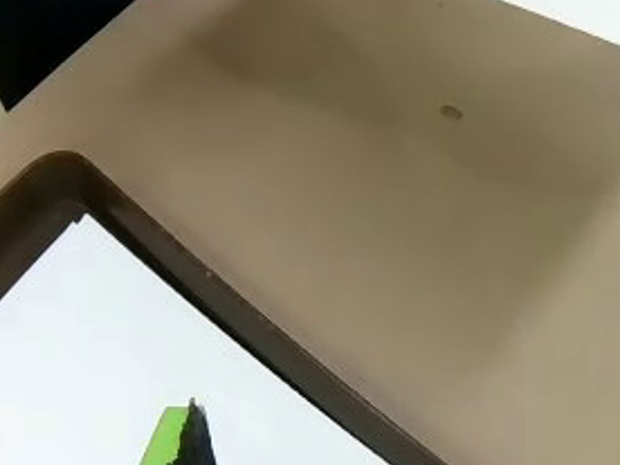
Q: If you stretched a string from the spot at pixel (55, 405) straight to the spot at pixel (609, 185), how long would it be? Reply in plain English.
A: Measured in 3D, the distance from the spot at pixel (55, 405) to the spot at pixel (609, 185) is 41.9 centimetres.
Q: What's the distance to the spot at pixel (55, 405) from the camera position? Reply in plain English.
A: The spot at pixel (55, 405) sits 48.3 centimetres from the camera.
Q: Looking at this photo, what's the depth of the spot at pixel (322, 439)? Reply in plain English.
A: The camera sees the spot at pixel (322, 439) at a depth of 48.9 centimetres.
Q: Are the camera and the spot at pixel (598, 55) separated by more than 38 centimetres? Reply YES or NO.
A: YES
